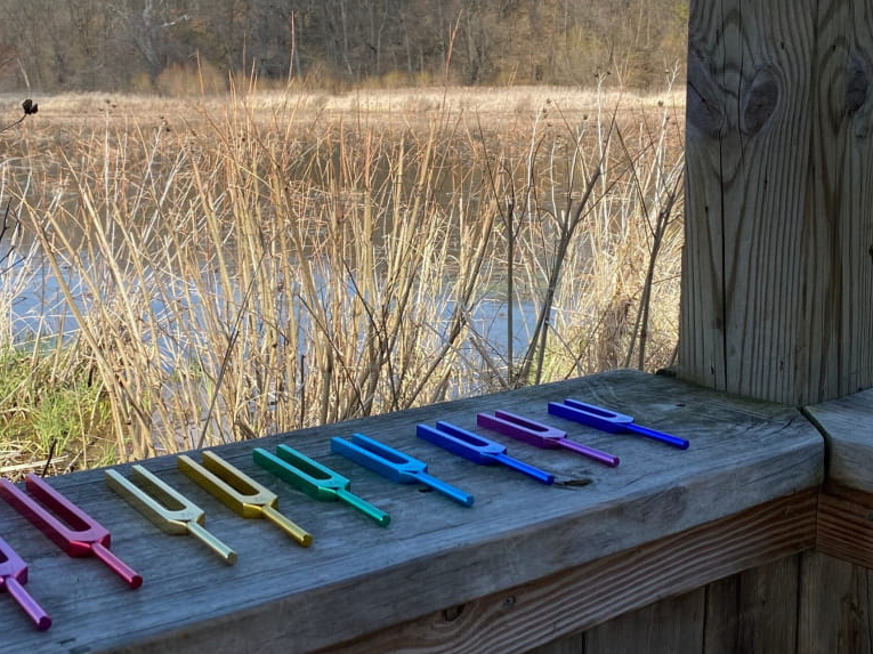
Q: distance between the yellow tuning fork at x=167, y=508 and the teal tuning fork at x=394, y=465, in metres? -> 0.20
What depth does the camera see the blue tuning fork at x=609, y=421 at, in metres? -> 1.46
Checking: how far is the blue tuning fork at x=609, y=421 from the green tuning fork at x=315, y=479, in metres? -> 0.32
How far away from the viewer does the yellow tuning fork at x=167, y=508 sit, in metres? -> 1.24
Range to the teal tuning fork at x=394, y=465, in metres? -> 1.31
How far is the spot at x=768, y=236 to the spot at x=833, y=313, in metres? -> 0.10
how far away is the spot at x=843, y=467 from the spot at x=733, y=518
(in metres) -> 0.13
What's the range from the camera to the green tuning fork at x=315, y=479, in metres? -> 1.28
